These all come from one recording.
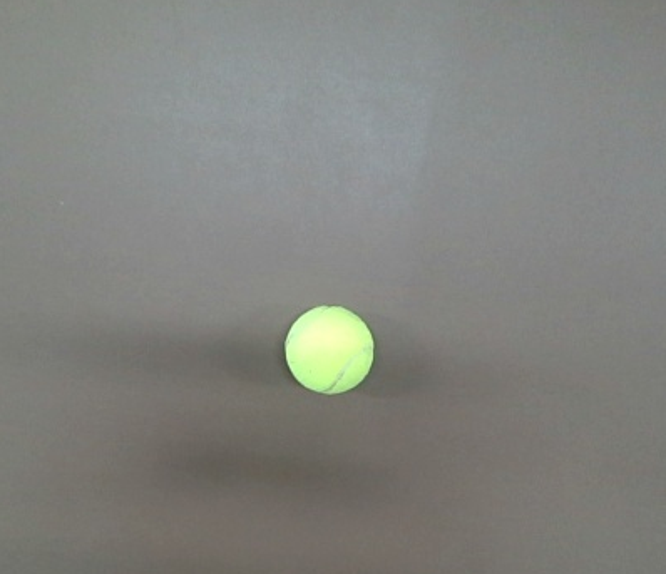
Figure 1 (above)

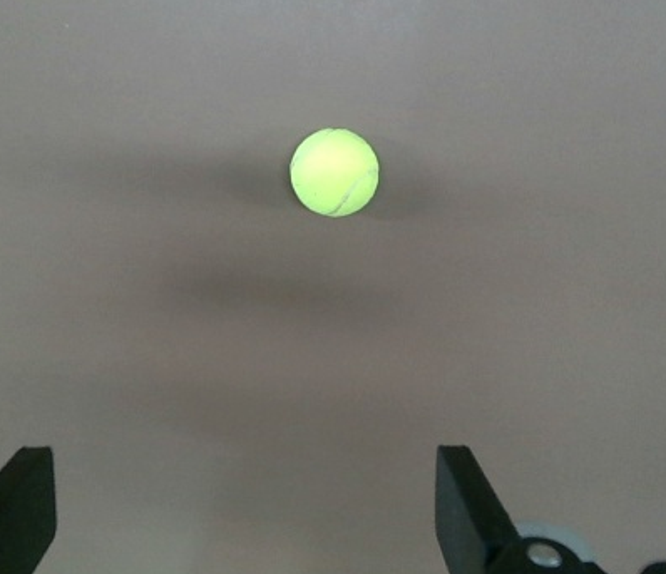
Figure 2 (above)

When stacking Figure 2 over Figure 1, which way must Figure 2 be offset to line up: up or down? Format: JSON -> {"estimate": "down"}
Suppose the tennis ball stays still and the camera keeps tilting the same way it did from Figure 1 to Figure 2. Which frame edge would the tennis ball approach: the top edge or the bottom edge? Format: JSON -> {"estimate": "the top edge"}
